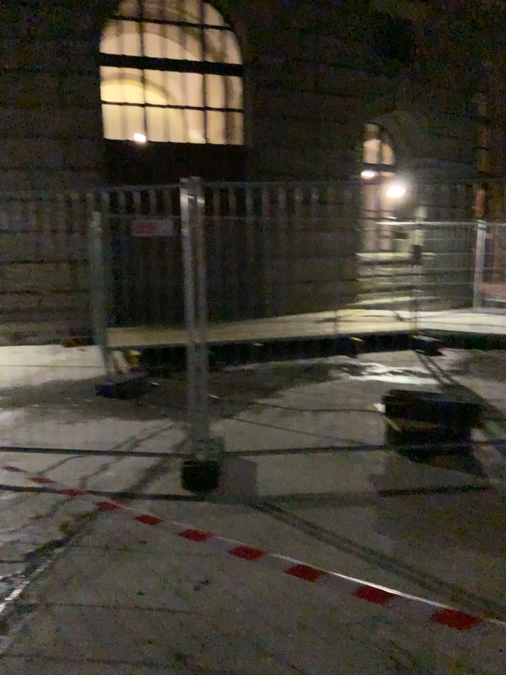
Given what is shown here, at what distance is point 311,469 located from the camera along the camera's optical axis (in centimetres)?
377

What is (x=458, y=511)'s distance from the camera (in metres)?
3.12

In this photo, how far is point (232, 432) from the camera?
4.53 m

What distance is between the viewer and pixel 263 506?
3.27 metres

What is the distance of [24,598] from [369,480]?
209 centimetres

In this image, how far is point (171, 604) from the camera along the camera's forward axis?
235cm

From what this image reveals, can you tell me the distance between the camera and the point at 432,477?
357 cm

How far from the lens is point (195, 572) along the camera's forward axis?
8.45 feet

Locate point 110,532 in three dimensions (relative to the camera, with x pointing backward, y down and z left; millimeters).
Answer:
(-2980, 1075, 750)

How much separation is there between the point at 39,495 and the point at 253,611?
1.78m

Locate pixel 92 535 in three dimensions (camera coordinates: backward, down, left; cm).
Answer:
(-296, 108, 84)

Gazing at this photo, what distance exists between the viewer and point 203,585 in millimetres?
2471

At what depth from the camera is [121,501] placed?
3354mm

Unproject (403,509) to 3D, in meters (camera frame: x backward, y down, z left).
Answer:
(-3.17, 1.01, -0.85)
